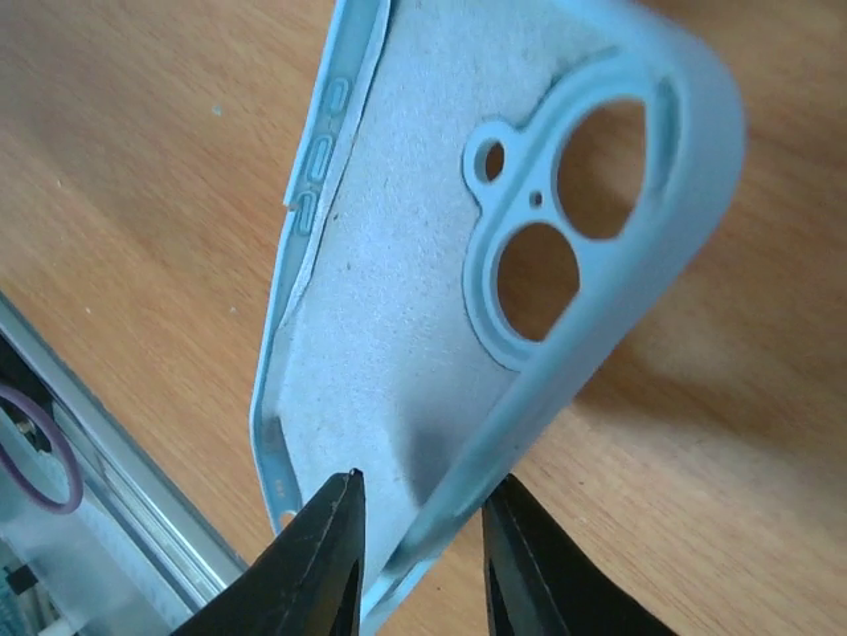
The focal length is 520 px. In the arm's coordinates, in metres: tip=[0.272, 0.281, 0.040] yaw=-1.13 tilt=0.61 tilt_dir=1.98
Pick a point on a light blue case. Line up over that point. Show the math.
Light blue case: at (399, 376)
Where the gripper would land: (423, 498)
Error right in the picture ~ -0.022 m
Error up in the picture ~ 0.008 m
Picture right, in the arm's axes = (cos(yaw), sin(yaw)) = (cos(-1.13), sin(-1.13)) = (0.427, -0.904)
Picture up, in the arm's axes = (-sin(yaw), cos(yaw)) = (0.904, 0.427)
Move = error right * picture right + error up * picture up = -0.022 * (0.427, -0.904) + 0.008 * (0.904, 0.427) = (-0.002, 0.023) m
Goal = tip + move = (0.272, 0.281) + (-0.002, 0.023) = (0.270, 0.304) m
Distance to move = sqrt((-0.002)**2 + 0.023**2) = 0.023 m
Lined up before the move (within 0.02 m)? 0.023 >= 0.02, so no
